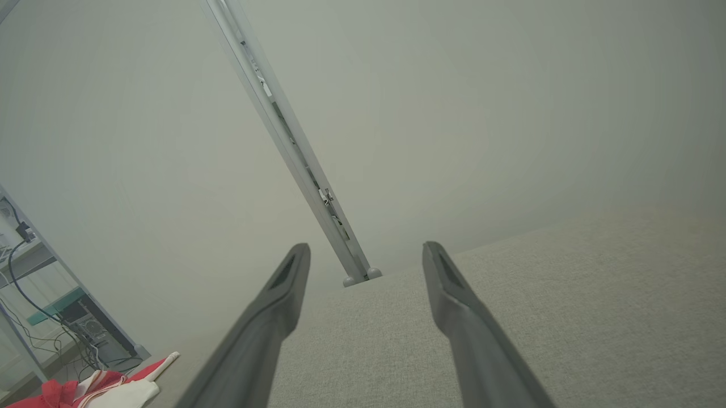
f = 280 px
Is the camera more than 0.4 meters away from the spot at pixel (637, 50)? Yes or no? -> yes
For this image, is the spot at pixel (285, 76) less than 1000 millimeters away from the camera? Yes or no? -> yes
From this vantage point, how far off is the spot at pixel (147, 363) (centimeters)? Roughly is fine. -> 60 centimeters, roughly.
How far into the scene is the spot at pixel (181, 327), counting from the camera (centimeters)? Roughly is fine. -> Estimated at 102 centimeters.
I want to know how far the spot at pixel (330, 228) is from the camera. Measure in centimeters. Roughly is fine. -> Somewhere near 77 centimeters.
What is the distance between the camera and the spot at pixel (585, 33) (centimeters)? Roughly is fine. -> The depth is 50 centimeters.
